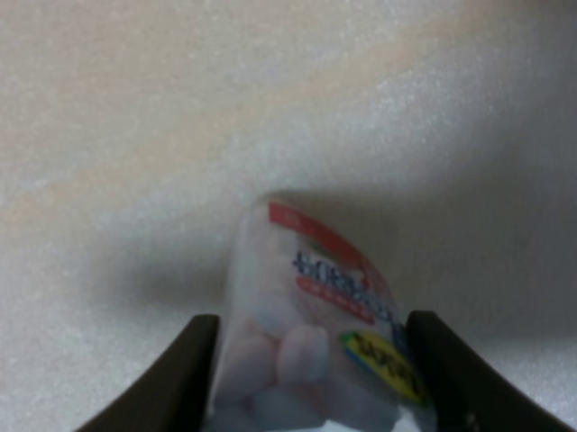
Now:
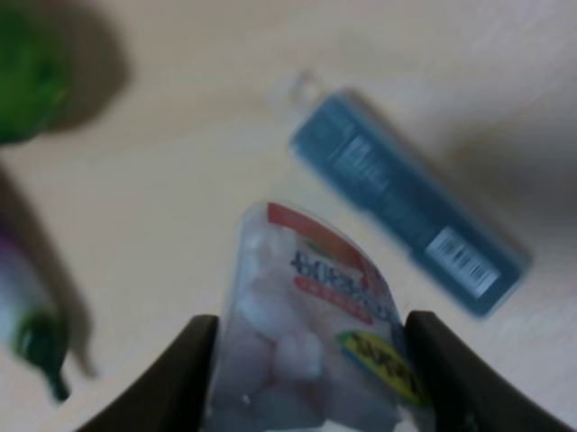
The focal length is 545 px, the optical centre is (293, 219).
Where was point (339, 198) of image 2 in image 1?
out of view
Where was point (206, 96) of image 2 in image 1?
out of view
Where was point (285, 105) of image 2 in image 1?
out of view
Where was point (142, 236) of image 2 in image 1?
out of view
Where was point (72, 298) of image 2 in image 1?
out of view
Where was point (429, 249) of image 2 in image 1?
out of view
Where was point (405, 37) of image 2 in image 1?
out of view
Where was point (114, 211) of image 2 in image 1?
out of view
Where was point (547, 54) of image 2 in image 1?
out of view
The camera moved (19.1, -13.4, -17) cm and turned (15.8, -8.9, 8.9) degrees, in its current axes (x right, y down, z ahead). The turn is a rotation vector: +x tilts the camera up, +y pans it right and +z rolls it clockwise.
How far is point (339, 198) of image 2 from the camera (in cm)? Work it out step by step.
In image 1: out of view, so can't triangulate
Depth ≈ 25.5 cm
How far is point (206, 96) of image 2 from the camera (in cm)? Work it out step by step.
In image 1: out of view, so can't triangulate
Depth ≈ 25.5 cm
